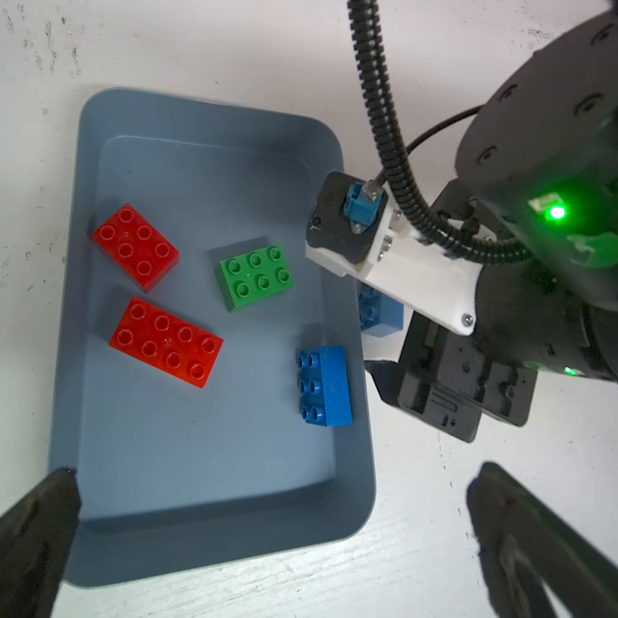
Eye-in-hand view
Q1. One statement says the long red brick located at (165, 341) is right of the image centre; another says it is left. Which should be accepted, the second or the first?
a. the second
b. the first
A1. a.

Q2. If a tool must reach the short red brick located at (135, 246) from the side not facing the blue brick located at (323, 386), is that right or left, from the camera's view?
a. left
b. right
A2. a.

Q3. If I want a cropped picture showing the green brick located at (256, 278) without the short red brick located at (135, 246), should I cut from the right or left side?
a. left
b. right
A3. a.

